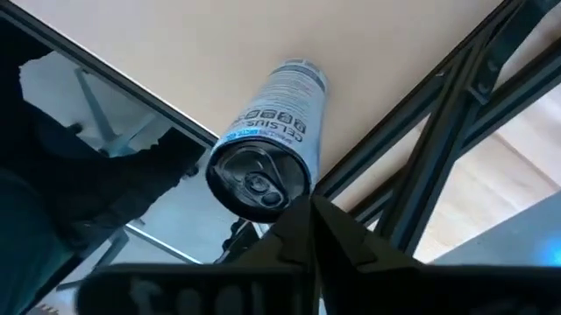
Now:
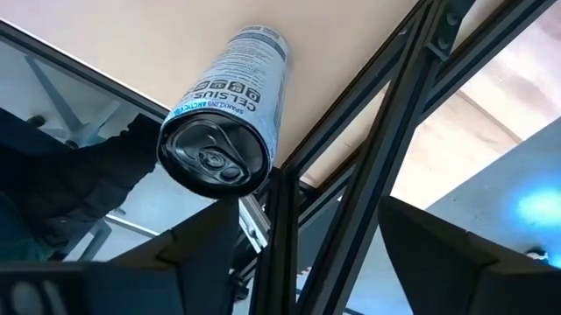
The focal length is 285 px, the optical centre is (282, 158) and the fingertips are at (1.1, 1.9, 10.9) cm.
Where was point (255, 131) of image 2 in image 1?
[301, 160]
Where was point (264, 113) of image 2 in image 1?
[309, 143]
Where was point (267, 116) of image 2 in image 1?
[311, 147]
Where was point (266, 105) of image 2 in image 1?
[310, 136]
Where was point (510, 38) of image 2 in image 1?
[550, 87]
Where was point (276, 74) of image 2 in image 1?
[318, 107]
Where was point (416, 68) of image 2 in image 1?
[454, 111]
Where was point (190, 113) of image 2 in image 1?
[242, 139]
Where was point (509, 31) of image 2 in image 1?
[547, 81]
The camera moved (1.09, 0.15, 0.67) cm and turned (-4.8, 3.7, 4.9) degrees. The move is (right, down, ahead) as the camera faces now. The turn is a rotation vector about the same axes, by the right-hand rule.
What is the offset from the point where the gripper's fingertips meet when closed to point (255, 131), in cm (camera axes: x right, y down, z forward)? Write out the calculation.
Match in image 1: (301, 160)
Lens distortion: small
Corrected for the turn = (301, 160) rotated by (4.8, -3.7, -4.9) degrees = (282, 135)
Parallax in x = 282 − 255 = 27 px
Pixels from centre = 282 − 282 = 0 px
Depth = (focal length × move right − pixels from centre × move ahead) / parallax = (285 × 1.09 − 0 × 0.67) / 27 = (310.65 − 0) / 27 = 310.65 / 27 = 11.5 cm
Right of the camera = (x − centre x) × depth / focal length = (255 − 282) × 11.5 / 285 = -1.1 cm
Down from the camera = (y − centre y) × depth / focal length = (131 − 158) × 11.5 / 285 = -1.1 cm
From the fingertips = (right, down, depth) − fingertips = (-1.1, -1.1, 11.5) − (1.1, 1.9, 10.9) = (-2.2, -3.0, 0.6) cm
Between the fingers? no
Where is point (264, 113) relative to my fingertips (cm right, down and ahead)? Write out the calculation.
Match in image 1: (309, 143)
Lens distortion: small
Corrected for the turn = (309, 143) rotated by (4.8, -3.7, -4.9) degrees = (288, 118)
Parallax in x = 288 − 264 = 24 px
Pixels from centre = 288 − 282 = 6 px
Depth = (focal length × move right − pixels from centre × move ahead) / parallax = (285 × 1.09 − 6 × 0.67) / 24 = (310.65 − 4.02) / 24 = 306.63 / 24 = 12.8 cm
Right of the camera = (x − centre x) × depth / focal length = (264 − 282) × 12.8 / 285 = -0.8 cm
Down from the camera = (y − centre y) × depth / focal length = (113 − 158) × 12.8 / 285 = -2.0 cm
From the fingertips = (right, down, depth) − fingertips = (-0.8, -2.0, 12.8) − (1.1, 1.9, 10.9) = (-1.9, -3.9, 1.9) cm
Between the fingers? no
